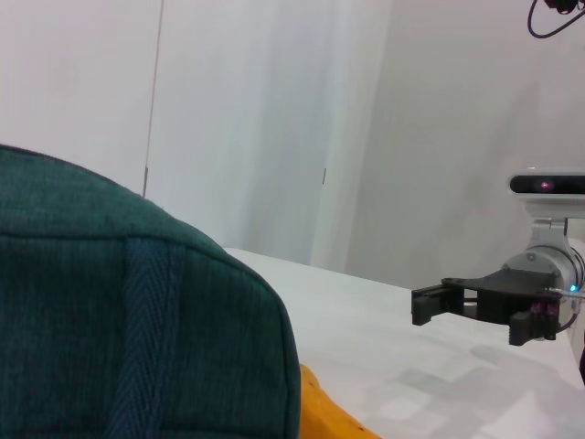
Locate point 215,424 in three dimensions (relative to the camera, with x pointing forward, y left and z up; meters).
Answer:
(0.209, 0.027, -0.076)

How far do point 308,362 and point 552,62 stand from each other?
1.172 m

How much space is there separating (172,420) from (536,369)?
579mm

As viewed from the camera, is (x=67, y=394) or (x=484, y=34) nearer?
(x=67, y=394)

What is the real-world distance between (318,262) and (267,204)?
0.374 meters

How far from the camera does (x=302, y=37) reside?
1.059 metres

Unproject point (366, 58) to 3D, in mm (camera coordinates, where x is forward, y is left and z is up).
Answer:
(1405, -199, 410)

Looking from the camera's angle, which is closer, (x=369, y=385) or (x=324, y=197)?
(x=369, y=385)

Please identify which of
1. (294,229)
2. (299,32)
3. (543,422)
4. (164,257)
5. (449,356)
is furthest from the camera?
(294,229)

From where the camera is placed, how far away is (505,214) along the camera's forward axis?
1456 millimetres

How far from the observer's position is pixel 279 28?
0.970m

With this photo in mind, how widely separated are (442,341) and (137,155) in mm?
454

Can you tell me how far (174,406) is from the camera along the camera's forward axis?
0.658 ft

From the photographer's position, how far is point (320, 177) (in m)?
1.305

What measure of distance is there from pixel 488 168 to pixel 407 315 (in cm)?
80.1

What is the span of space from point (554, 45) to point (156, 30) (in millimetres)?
1098

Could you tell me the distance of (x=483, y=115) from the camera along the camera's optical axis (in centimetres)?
145.1

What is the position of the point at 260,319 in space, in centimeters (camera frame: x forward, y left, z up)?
(19.8, 1.0, -3.5)

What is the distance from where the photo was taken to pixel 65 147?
0.602 metres

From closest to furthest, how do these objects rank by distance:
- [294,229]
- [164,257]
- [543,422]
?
1. [164,257]
2. [543,422]
3. [294,229]

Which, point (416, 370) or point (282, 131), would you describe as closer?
point (416, 370)

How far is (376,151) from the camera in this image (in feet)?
5.048

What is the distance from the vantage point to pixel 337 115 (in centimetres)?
132.0
